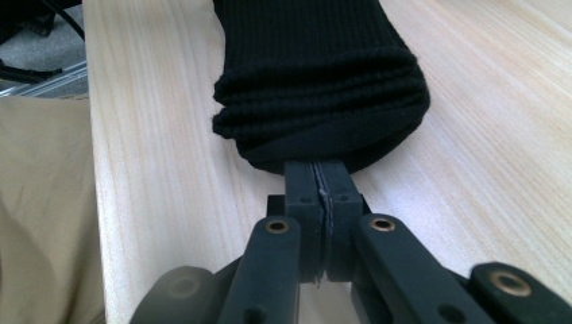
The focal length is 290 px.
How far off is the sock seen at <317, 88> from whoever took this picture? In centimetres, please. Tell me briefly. The depth of the sock seen at <317, 88> is 9.9cm.
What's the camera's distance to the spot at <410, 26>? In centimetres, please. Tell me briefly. Looking through the camera, the spot at <410, 26> is about 15.4cm away.
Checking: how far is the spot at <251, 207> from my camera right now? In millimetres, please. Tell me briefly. The range from the camera to the spot at <251, 207> is 116mm.
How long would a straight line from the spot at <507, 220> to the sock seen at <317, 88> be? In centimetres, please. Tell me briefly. The spot at <507, 220> and the sock seen at <317, 88> sit about 8.0cm from each other.
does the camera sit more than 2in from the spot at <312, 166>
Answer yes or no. yes
